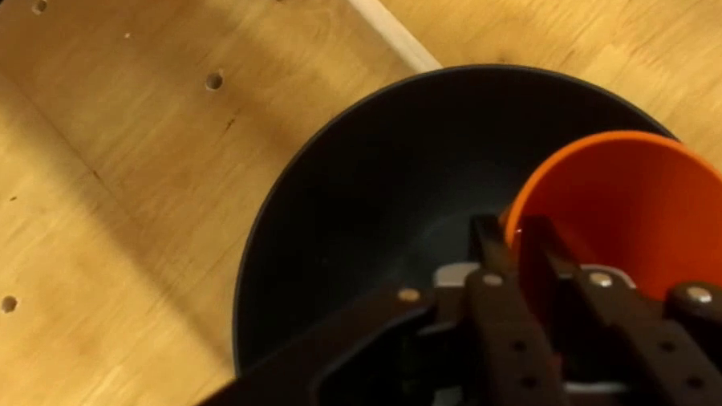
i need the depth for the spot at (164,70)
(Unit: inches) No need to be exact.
13 in, roughly.
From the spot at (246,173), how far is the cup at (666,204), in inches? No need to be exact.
~8 in
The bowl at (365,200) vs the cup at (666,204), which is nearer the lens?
Going with the cup.
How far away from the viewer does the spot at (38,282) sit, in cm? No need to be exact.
32 cm from the camera.
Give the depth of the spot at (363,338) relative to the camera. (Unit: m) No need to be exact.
Close to 0.11 m.
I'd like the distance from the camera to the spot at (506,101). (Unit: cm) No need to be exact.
The spot at (506,101) sits about 21 cm away.
